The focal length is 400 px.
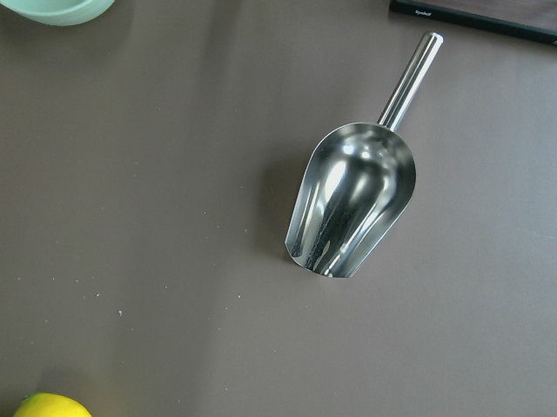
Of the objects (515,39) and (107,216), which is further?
(515,39)

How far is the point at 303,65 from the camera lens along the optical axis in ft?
1.33

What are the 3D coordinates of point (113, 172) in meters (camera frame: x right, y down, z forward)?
(-0.162, -0.034, 0.392)

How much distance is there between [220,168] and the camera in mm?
396

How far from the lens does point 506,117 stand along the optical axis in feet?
1.33

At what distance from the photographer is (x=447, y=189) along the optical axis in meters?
0.40

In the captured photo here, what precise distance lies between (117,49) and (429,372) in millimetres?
440

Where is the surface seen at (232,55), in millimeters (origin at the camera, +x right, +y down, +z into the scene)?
(-47, -154, 406)

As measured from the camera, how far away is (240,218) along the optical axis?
15.44 inches

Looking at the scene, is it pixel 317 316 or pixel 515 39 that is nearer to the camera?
pixel 317 316

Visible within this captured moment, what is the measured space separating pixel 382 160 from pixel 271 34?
173 millimetres

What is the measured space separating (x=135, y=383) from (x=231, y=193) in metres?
0.20

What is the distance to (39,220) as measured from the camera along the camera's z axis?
387mm

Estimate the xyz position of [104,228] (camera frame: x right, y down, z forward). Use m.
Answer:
(-0.169, 0.020, 0.388)

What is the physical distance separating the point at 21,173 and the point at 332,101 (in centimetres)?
31.4

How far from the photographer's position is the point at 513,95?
0.41 m

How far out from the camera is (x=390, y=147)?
36.2 cm

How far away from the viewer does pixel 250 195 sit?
1.294ft

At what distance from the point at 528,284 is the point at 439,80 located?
0.726 ft

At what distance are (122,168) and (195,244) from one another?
0.341ft
